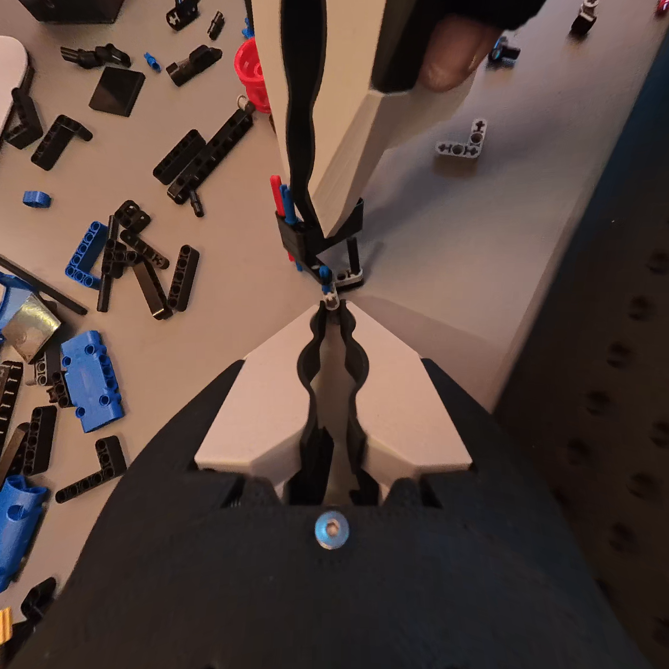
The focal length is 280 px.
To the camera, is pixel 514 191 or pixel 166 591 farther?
pixel 514 191

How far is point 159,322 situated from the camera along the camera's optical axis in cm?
17.1

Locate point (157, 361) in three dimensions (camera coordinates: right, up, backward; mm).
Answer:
(-106, -16, -168)

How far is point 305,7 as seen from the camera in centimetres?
8.3

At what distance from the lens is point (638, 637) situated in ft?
0.331

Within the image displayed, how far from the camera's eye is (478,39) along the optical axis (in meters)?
0.069

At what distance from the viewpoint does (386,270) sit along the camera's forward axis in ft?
0.506

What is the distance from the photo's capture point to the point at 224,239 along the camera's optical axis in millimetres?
171

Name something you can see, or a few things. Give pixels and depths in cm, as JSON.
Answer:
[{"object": "grey L-piece", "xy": [348, 277], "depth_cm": 15.0}]

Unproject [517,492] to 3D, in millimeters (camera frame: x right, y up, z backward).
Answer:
(38, -33, -58)

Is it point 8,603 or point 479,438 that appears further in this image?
point 8,603

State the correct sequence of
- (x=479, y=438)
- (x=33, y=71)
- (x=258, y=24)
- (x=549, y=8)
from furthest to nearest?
(x=33, y=71) → (x=549, y=8) → (x=258, y=24) → (x=479, y=438)

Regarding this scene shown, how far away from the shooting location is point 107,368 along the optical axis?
0.553 feet

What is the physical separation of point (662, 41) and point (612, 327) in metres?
0.162

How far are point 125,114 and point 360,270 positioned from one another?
0.200 metres

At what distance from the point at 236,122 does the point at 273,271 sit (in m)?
0.098

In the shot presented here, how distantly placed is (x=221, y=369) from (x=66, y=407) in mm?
103

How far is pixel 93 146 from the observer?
0.641 ft
